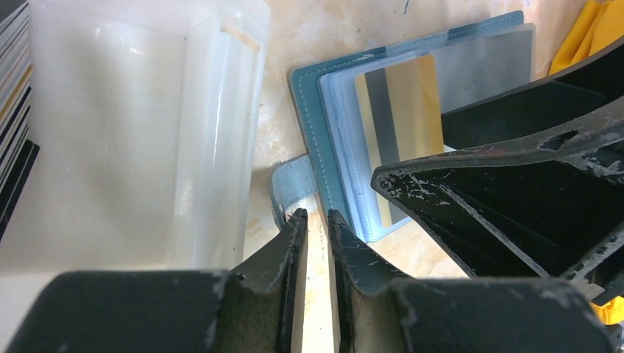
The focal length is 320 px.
- What's the camera's distance to the spot at pixel [395, 30]?
- 17.6 centimeters, roughly.
- Assess if the spot at pixel [452, 239] is at a larger distance from the camera than the spot at pixel [398, 230].
- no
- is the spot at pixel [524, 121] behind the spot at pixel [497, 252] depth-wise
- yes
